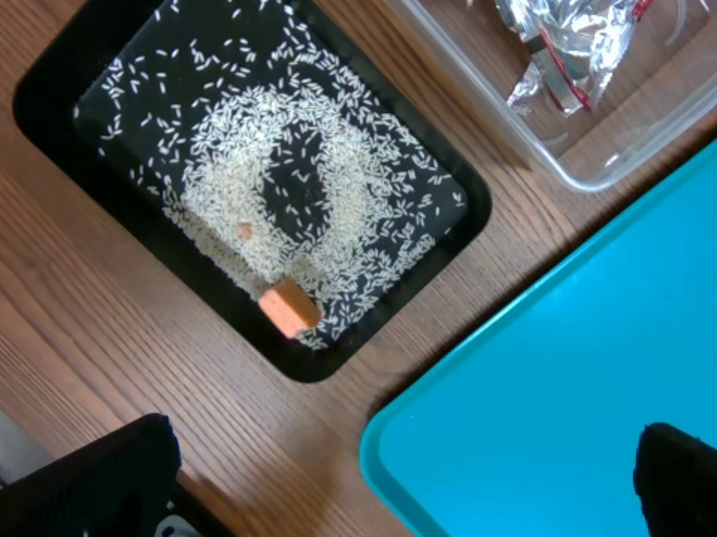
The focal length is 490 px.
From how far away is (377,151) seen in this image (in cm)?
34.1

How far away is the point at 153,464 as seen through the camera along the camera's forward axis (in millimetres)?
91

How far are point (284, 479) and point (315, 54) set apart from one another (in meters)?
0.32

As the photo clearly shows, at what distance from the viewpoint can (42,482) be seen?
69mm

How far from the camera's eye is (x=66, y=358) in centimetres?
39.0

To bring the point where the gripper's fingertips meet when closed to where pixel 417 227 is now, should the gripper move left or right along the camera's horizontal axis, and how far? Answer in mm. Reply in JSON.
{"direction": "right", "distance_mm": 34}

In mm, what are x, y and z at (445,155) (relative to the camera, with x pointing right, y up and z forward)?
(61, 79, 335)

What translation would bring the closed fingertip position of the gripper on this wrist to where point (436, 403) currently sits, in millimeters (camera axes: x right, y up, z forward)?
(52, -71, 276)

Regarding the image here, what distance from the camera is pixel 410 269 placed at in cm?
35.5

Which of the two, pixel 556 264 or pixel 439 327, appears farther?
pixel 439 327

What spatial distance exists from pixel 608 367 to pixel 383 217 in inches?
8.14

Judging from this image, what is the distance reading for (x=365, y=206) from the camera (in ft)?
1.14

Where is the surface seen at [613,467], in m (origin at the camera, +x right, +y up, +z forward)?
(0.203, -0.160, 0.366)

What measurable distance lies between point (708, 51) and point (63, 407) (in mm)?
543

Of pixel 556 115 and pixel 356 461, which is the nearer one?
pixel 556 115

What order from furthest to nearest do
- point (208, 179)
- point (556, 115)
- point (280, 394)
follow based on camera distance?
point (280, 394), point (208, 179), point (556, 115)

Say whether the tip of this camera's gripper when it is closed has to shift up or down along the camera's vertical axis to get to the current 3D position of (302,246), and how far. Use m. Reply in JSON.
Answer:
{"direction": "up", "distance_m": 0.050}

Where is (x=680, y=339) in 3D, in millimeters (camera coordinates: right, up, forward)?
(244, -54, 344)

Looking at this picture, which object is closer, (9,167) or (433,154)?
(433,154)

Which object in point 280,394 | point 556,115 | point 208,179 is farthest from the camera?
point 280,394

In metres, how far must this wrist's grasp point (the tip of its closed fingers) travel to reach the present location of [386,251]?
0.26

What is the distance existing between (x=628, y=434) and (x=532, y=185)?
0.693ft

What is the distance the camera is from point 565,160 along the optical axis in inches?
13.09

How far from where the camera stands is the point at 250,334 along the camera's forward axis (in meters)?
0.35

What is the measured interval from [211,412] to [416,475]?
0.17 m

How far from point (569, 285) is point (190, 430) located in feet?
1.02

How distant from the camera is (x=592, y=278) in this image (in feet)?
1.12
